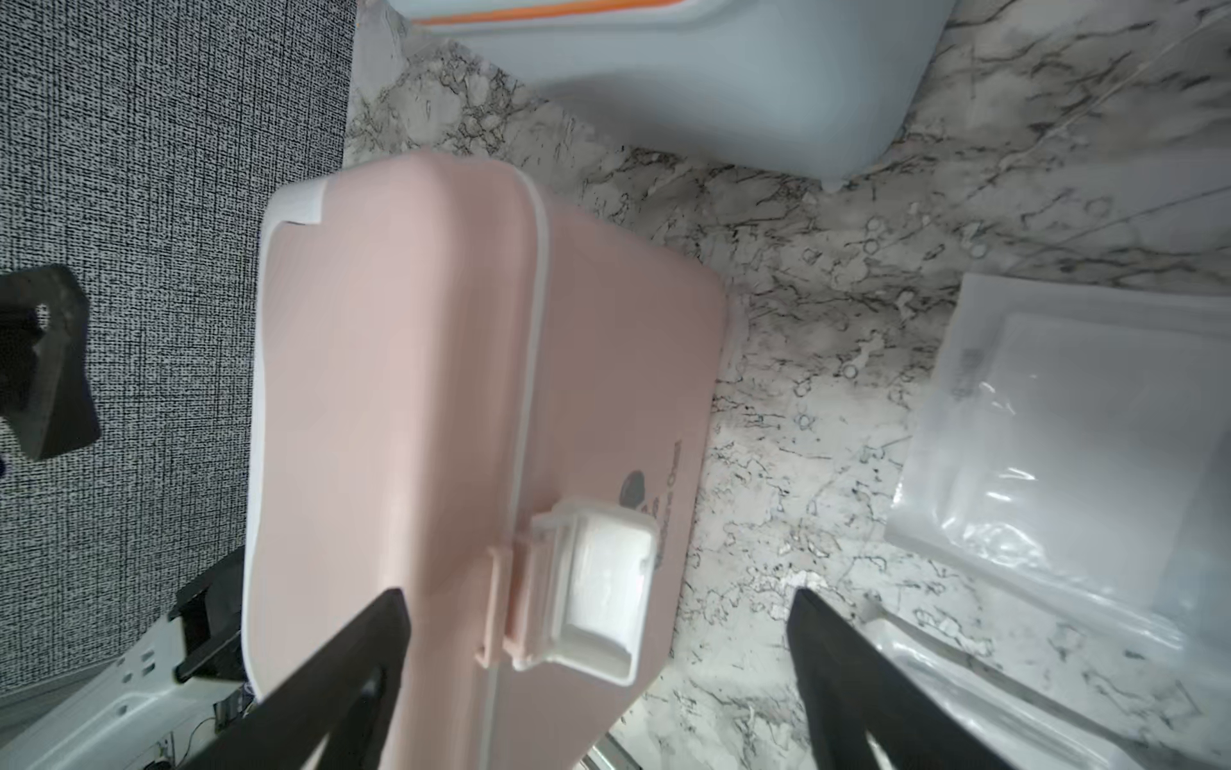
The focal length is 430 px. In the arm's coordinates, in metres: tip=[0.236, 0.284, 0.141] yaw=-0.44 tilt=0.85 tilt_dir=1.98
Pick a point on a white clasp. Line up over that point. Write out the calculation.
White clasp: at (599, 586)
Spot straight below the gripper: (654, 588)
Error right in the picture ≈ -0.014 m
Error up in the picture ≈ -0.002 m
Picture right, in the arm's axes = (cos(yaw), sin(yaw)) = (cos(-0.44), sin(-0.44)) = (0.905, -0.426)
Picture up, in the arm's axes = (-sin(yaw), cos(yaw)) = (0.426, 0.905)
Move = error right · picture right + error up · picture up = -0.014 · (0.905, -0.426) + (-0.002) · (0.426, 0.905) = (-0.014, 0.004) m
Goal = tip + move = (0.236, 0.284) + (-0.014, 0.004) = (0.222, 0.288) m
Length of the move = √((-0.014)² + 0.004²) = 0.015 m
Lined up before the move (within 0.02 m)? 0.015 < 0.02, so yes
